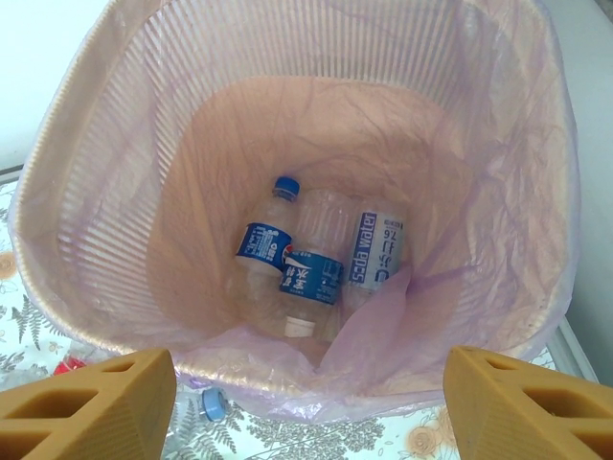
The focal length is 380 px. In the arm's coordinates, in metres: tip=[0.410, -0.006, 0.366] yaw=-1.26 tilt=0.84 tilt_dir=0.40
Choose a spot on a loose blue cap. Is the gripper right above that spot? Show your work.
Loose blue cap: at (213, 403)
Spot straight below the gripper: (322, 370)
Gap right in the image ≈ -0.128 m
Gap up in the image ≈ -0.026 m
Image right, in the arm's axes = (cos(yaw), sin(yaw)) = (cos(-1.26), sin(-1.26)) = (0.306, -0.952)
Image up, in the arm's axes = (-sin(yaw), cos(yaw)) = (0.952, 0.306)
Move = gap right × image right + gap up × image up = -0.128 × (0.306, -0.952) + (-0.026) × (0.952, 0.306) = (-0.064, 0.114) m
Target = tip + move = (0.410, -0.006) + (-0.064, 0.114) = (0.346, 0.108) m
Distance to move = √((-0.064)² + 0.114²) = 0.131 m
Lined up (within 0.02 m)? 0.131 ≥ 0.02, so no
